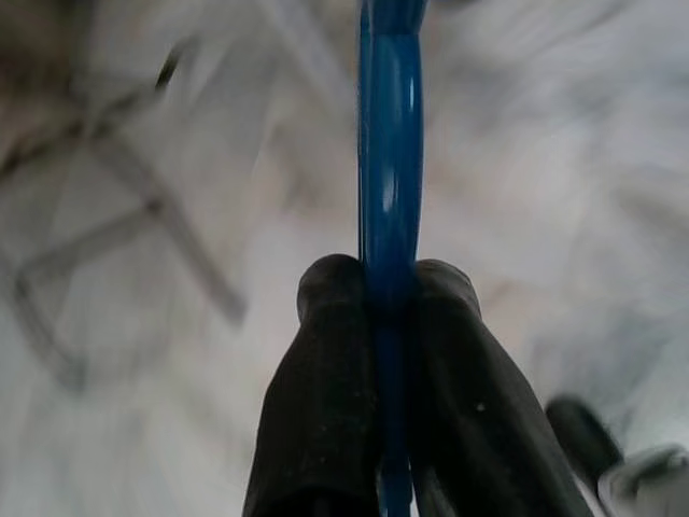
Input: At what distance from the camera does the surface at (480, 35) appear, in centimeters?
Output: Maybe 83 centimeters.
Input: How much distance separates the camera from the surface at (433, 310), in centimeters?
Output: The camera is 7 centimeters from the surface at (433, 310).
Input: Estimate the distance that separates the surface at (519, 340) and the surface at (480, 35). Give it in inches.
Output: Looks like 23 inches.
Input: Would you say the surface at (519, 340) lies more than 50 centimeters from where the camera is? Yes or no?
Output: Yes.
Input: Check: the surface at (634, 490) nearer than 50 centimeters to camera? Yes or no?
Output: Yes.
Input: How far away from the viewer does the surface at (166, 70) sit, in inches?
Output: Its depth is about 38 inches.
